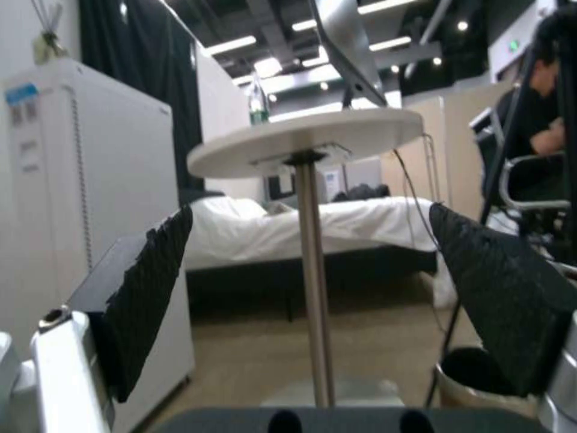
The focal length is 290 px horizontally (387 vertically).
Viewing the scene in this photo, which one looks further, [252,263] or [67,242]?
[252,263]

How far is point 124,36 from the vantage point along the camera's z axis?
2083 millimetres

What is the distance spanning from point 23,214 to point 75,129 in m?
0.28

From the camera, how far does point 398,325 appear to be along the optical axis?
1.66 meters

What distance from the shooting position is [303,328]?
5.910ft

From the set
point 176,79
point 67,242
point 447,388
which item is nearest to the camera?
point 447,388

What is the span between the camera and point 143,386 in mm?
1094

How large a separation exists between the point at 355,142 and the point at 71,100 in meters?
0.90

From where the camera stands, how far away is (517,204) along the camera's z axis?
171.1 centimetres

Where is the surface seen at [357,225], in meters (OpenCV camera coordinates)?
(0.431, 0.048, 1.837)

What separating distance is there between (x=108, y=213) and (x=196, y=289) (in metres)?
1.14

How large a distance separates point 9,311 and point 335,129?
1.43m

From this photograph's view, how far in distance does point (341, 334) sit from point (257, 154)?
1110 millimetres

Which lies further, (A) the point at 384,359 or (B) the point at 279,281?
(B) the point at 279,281

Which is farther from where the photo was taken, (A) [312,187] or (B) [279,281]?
(B) [279,281]

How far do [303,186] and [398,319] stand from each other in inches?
43.80

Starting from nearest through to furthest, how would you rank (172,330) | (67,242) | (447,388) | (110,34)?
(447,388) → (67,242) → (172,330) → (110,34)

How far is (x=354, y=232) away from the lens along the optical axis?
184.1cm

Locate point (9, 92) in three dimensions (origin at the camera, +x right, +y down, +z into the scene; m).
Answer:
(-0.915, -0.299, 0.943)

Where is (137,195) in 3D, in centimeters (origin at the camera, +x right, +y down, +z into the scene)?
(-59.8, -5.9, 113.5)

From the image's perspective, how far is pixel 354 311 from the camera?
1.94 meters

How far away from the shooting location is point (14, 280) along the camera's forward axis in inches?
47.34

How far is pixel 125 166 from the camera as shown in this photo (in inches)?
43.04
